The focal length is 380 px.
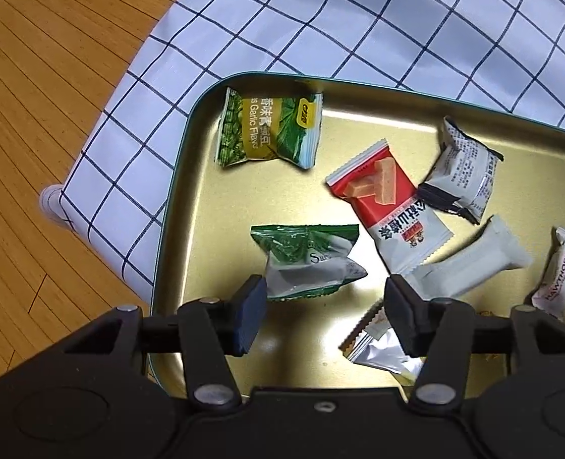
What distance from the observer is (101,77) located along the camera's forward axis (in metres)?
0.599

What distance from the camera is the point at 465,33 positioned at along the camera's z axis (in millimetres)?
217

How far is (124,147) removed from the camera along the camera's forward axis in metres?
0.254

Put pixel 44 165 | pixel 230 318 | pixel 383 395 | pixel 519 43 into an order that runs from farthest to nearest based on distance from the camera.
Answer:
1. pixel 44 165
2. pixel 519 43
3. pixel 230 318
4. pixel 383 395

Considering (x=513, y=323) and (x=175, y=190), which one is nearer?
(x=513, y=323)

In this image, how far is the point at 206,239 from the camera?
240 mm

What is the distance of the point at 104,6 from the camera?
612 millimetres

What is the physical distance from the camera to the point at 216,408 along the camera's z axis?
0.061 metres

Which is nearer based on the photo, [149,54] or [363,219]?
[363,219]

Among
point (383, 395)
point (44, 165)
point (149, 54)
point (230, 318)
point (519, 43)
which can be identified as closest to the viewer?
point (383, 395)

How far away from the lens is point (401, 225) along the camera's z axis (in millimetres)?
224

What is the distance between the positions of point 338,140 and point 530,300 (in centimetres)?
17.7

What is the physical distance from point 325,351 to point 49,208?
0.271 meters

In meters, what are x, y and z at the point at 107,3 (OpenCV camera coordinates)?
(-0.378, -0.447, 0.612)

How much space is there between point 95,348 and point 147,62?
0.244 meters

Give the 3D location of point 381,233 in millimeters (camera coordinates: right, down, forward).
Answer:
(60, 3, 223)

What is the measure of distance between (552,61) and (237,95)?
9.24 inches

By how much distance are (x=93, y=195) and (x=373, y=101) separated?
0.691 ft

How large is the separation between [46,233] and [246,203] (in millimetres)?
534

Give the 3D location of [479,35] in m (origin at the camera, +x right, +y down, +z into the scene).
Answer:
(0.138, -0.137, 0.214)

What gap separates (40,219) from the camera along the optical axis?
59.0cm

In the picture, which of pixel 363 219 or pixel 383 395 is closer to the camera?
pixel 383 395

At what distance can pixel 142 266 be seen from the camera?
9.63 inches
